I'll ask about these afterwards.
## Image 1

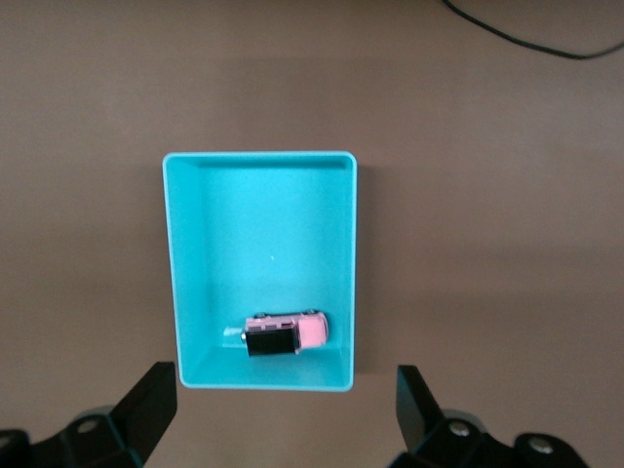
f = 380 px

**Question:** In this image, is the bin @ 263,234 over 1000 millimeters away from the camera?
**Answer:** No.

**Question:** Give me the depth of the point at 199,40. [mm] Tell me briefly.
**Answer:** 530 millimeters or so.

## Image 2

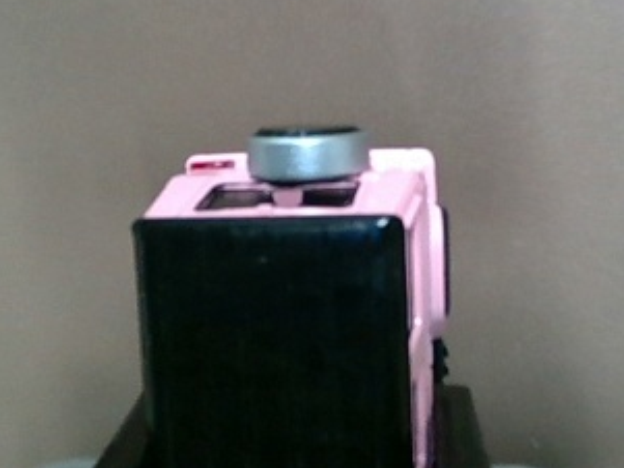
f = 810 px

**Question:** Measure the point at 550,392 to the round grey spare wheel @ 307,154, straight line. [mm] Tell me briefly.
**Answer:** Just about 91 millimeters.

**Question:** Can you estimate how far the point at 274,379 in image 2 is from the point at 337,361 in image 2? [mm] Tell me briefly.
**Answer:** They're about 10 millimeters apart.

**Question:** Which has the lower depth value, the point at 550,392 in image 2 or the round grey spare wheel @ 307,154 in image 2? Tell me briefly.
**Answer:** Pretty sure it's the round grey spare wheel @ 307,154 in image 2.

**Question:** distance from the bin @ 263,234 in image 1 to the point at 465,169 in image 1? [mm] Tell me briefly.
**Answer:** Best guess: 313 millimeters.

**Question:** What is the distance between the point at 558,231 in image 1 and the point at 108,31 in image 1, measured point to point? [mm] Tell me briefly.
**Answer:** The distance is about 716 millimeters.

